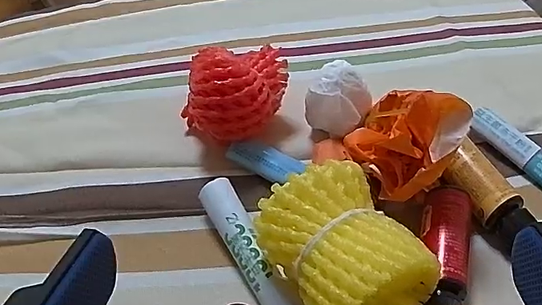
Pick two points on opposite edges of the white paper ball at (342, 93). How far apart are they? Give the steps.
Real span ≈ 3.9 cm
Edges: (310, 125), (361, 75)
Span in pixels = √((361 - 310)² + (125 - 75)²) = 71 px
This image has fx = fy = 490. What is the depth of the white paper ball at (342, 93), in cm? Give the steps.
Distance from the camera = focal length · real span / span in pixels = 490 · 3.9 / 71 = 26.9 cm
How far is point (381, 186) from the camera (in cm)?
22.0
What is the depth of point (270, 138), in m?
0.28
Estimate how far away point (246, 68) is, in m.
0.26
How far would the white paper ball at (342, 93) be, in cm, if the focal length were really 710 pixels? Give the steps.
Distance from the camera = focal length · real span / span in pixels = 710 · 3.9 / 71 = 39.0 cm
